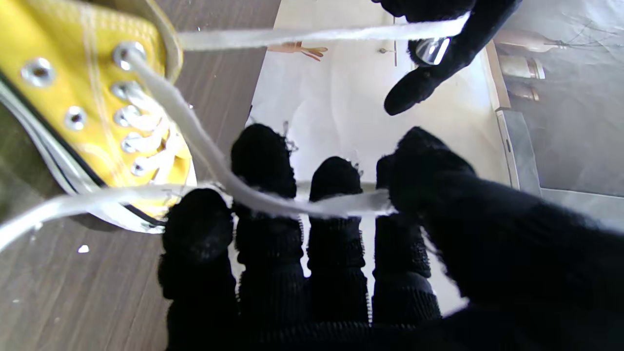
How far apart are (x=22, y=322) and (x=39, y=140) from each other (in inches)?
3.85

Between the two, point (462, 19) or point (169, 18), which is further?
point (169, 18)

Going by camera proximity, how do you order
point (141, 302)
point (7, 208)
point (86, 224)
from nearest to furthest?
point (7, 208) → point (86, 224) → point (141, 302)

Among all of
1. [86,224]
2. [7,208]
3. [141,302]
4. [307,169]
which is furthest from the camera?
[307,169]

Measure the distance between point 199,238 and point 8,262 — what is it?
129mm

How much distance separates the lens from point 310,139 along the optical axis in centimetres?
50.1

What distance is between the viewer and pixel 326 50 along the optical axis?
58.1cm

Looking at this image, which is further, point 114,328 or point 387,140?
point 387,140

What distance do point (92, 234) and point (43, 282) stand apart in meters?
0.041

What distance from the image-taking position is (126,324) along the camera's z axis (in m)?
0.245

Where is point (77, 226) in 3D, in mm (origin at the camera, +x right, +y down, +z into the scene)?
(-149, 30, 169)

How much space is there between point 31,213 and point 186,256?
12.5 centimetres

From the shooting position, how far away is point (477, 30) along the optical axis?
149 mm

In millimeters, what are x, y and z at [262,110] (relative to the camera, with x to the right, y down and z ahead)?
(-93, -134, 518)

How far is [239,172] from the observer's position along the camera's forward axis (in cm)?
8.5

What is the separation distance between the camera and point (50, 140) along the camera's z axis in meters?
0.121

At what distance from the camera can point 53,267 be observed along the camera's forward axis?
155 millimetres

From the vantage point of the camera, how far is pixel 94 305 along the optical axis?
0.196 m

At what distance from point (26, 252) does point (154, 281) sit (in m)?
0.166

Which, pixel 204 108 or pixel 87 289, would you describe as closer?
pixel 87 289

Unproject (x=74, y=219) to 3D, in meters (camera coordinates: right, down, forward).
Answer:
(-0.148, 0.025, 0.165)

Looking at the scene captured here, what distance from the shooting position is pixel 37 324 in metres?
0.148

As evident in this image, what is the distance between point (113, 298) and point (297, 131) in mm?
371
